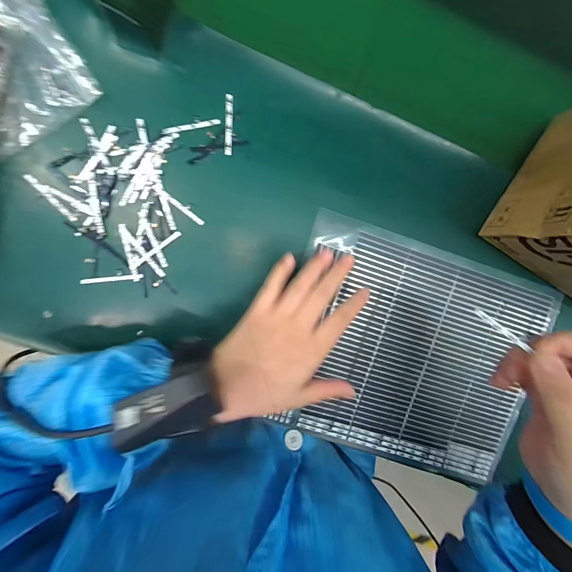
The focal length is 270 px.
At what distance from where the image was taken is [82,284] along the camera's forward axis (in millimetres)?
280

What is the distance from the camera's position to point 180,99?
10.67 inches

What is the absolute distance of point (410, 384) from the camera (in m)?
0.323

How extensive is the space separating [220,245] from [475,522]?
346mm

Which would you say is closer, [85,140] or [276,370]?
[276,370]

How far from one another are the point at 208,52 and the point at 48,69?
0.150 m

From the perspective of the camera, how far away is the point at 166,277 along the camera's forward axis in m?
0.288

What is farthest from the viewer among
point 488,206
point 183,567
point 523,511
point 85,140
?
point 488,206

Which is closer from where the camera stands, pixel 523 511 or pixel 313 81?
pixel 523 511

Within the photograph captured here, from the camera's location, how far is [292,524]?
230 mm

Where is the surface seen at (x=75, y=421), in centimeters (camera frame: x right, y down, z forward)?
(-14.4, 9.3, 18.9)

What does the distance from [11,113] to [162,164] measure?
144mm

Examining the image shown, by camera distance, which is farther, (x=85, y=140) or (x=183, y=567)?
(x=85, y=140)

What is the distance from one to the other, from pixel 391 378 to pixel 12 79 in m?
0.486

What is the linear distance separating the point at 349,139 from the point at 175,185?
0.615 feet

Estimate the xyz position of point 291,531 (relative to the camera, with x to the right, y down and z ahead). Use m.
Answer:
(0.005, 0.198, 0.225)

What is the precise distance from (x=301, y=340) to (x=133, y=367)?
0.446 ft

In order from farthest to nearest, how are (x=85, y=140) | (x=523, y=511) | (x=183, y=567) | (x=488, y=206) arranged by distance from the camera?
(x=488, y=206) > (x=85, y=140) > (x=523, y=511) > (x=183, y=567)

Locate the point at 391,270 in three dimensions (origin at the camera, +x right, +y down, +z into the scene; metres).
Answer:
(0.118, -0.017, 0.307)

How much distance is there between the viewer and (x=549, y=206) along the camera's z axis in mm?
244

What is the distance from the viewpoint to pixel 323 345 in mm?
242

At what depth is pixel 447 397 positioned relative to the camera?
0.330m

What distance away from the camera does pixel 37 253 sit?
0.273 meters
